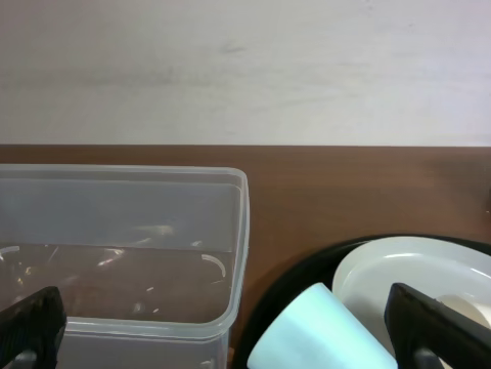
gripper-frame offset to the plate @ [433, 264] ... right by 21 cm; down by 15 cm; forward by 19 cm
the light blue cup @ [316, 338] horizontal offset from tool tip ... right by 5 cm
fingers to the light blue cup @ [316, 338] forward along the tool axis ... 6 cm
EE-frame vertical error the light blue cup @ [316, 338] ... down by 9 cm
